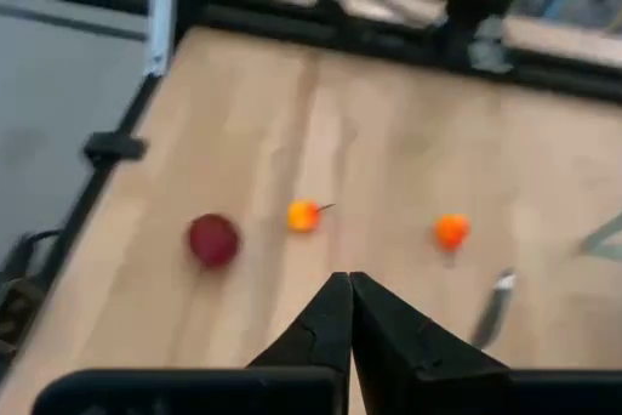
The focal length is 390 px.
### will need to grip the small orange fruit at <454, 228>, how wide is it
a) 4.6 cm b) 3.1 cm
b

